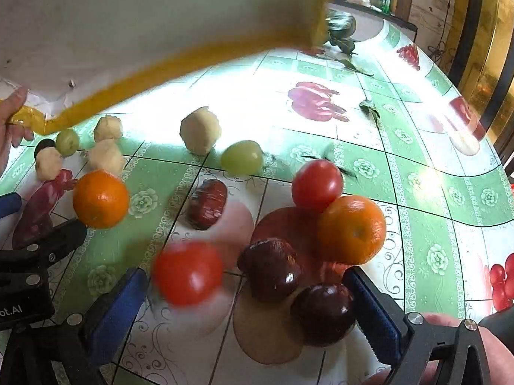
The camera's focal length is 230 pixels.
Estimate the distance from the camera to the green tomato at (242, 157). (in cm) Return JSON. -> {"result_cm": 13.9}
I'd like to know the distance between the red tomato at (188, 270) and the green tomato at (242, 157). (in cm) Return JSON. -> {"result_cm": 7.6}
Quick one: depth of the red tomato at (188, 270)? (in cm) Return JSON. -> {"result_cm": 9.4}
narrower than 1.5 cm, the green tomato at (242, 157)? Return JSON. -> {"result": false}
